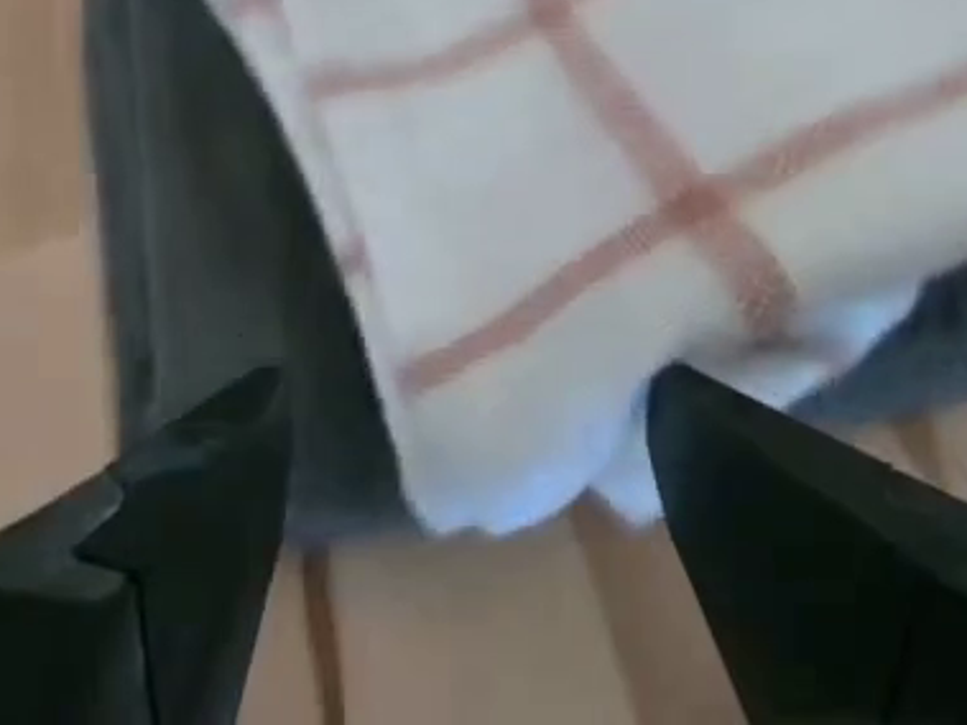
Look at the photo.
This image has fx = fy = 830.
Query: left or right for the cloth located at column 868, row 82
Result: right
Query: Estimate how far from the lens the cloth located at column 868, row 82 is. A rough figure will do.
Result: 15 centimetres
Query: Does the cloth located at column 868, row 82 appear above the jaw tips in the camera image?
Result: yes
